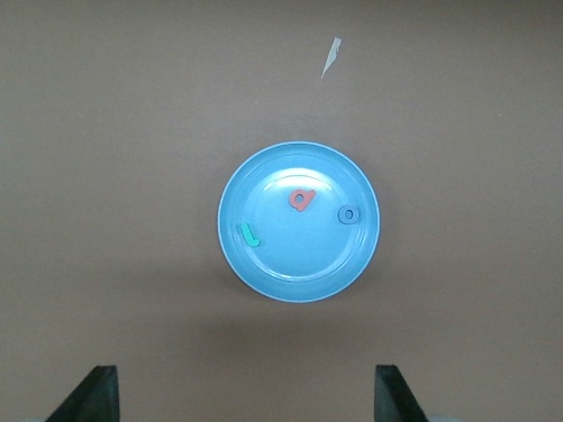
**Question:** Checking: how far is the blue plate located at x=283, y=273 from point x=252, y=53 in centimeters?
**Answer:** around 28.1 centimetres

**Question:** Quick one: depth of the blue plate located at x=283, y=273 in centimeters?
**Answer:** around 55.4 centimetres

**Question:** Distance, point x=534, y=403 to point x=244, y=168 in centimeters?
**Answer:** around 48.9 centimetres

